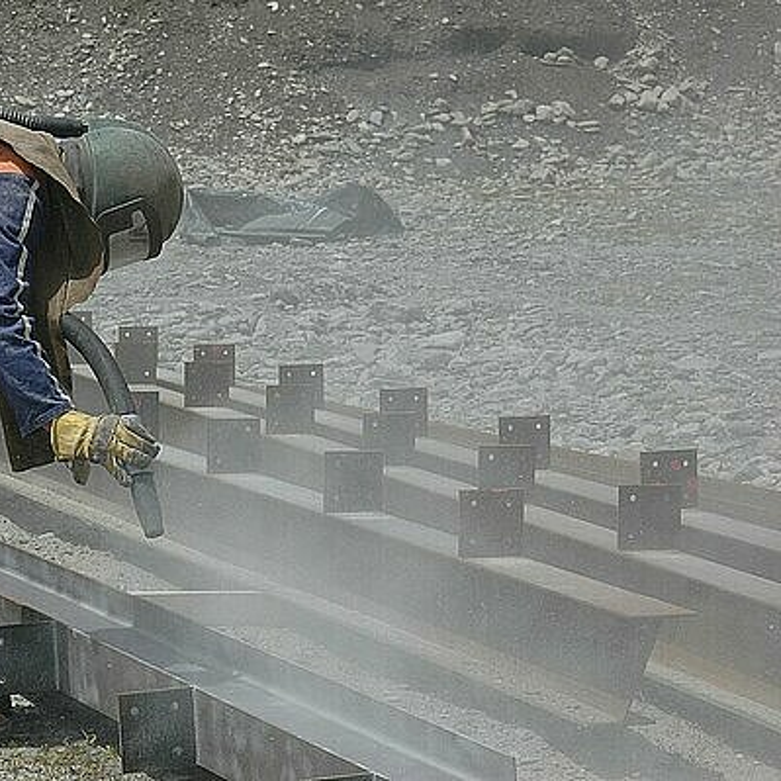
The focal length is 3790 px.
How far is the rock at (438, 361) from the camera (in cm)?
1976.6
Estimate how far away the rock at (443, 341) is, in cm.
2045.3
